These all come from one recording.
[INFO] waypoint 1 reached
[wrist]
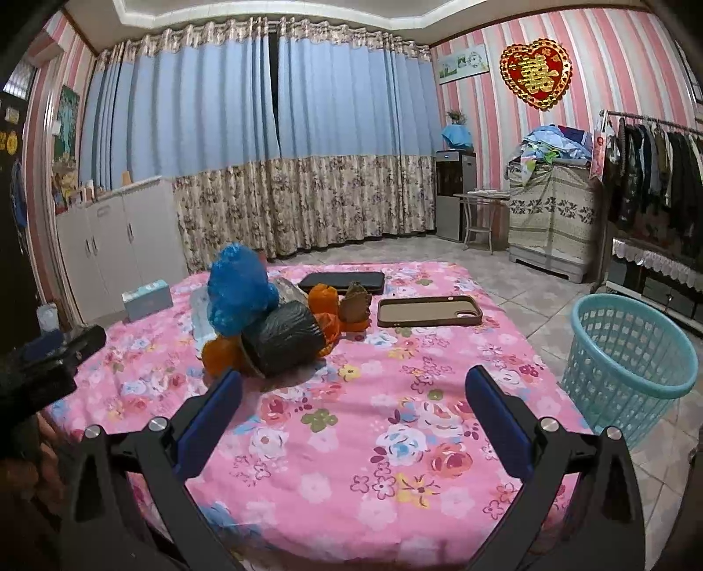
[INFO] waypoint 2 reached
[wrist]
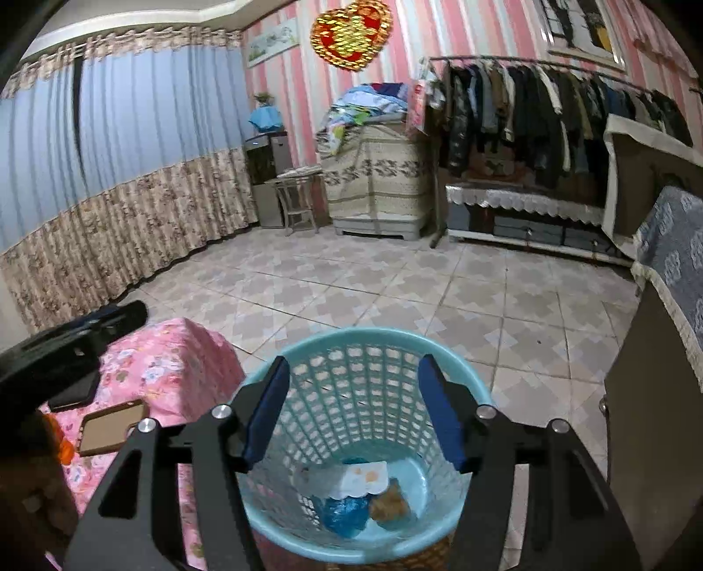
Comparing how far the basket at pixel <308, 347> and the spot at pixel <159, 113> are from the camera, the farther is the spot at pixel <159, 113>.
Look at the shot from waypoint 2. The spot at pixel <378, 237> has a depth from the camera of 206.0 centimetres.
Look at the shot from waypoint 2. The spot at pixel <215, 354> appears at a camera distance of 52.4 centimetres.
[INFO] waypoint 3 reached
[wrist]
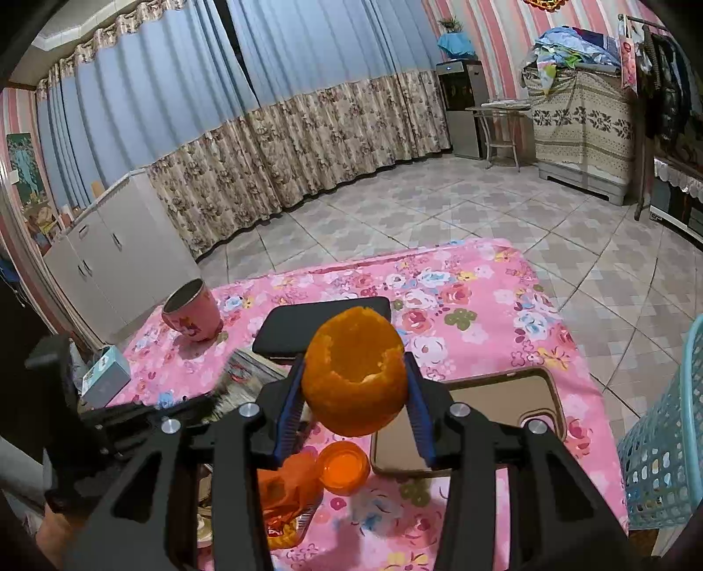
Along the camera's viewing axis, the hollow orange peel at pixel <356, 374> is 9.7 centimetres out.
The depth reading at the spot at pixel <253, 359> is 22.3 centimetres.
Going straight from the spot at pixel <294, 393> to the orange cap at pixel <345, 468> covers 12.8 centimetres.
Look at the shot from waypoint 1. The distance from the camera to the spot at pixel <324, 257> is 249.9 centimetres.
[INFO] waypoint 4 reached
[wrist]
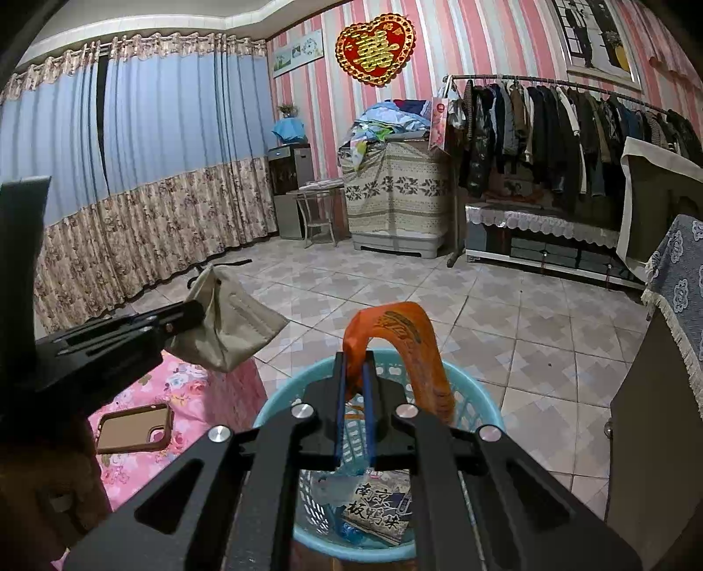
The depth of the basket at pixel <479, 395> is 24.7 centimetres.
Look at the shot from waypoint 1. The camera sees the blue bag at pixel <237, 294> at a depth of 22.8 centimetres.
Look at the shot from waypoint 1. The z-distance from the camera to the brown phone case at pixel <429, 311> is 38.2 centimetres.
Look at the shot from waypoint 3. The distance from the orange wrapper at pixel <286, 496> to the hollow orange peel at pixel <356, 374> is 13.2 centimetres.
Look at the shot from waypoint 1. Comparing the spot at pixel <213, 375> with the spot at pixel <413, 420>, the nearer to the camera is the spot at pixel <413, 420>.
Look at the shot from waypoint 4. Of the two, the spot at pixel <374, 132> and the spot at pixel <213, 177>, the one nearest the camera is the spot at pixel <374, 132>.
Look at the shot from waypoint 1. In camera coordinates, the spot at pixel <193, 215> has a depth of 202.0 centimetres.
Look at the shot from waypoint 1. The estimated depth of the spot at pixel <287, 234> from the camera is 248.2 centimetres.
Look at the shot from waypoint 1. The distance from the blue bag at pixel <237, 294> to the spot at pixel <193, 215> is 230.7 centimetres.
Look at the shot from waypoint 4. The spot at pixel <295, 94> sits 238.0 centimetres from the camera.
